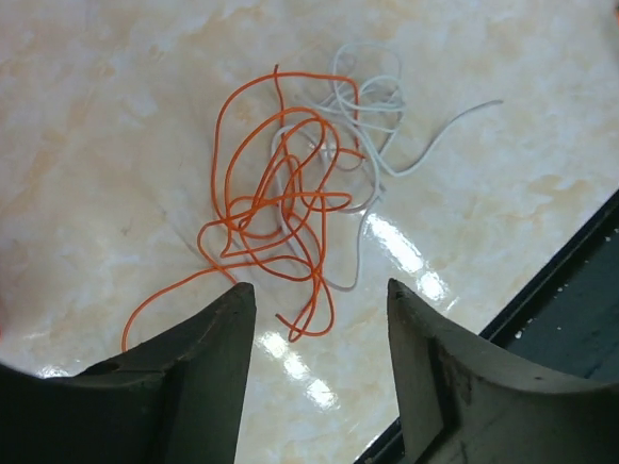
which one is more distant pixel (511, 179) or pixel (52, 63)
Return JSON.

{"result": "pixel (511, 179)"}

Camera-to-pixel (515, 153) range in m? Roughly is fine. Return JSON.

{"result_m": 0.29}

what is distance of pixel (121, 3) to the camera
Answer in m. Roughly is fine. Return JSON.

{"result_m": 0.23}

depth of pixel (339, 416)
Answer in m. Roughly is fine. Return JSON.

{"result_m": 0.26}

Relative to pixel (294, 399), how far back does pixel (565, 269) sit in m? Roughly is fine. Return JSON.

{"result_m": 0.04}

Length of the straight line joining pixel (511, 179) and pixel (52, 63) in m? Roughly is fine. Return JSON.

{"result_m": 0.29}

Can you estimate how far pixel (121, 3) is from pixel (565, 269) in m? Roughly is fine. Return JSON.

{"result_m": 0.33}

